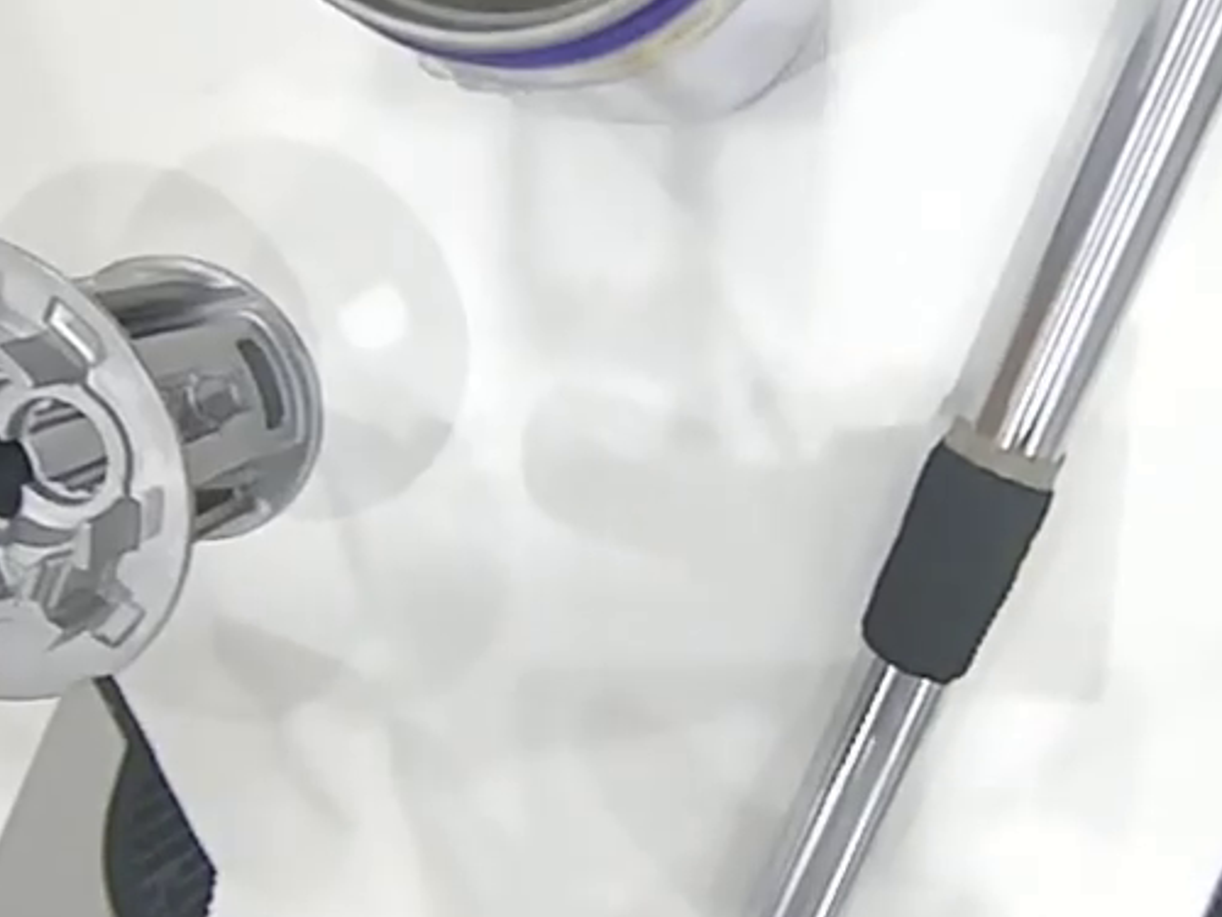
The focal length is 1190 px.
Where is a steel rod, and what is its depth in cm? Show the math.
Location: (1123, 157)
Endpoints: (940, 435), (1054, 485)
Size in the image = √((1054 − 940)² + (485 − 435)²) = 124 px
Actual size ≈ 1.8 cm
Distance = focal length × actual size / size in the image = 1190 × 1.8 / 124 = 17.3 cm
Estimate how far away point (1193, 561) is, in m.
0.190
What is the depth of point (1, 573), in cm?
14.6
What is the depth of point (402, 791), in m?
0.221
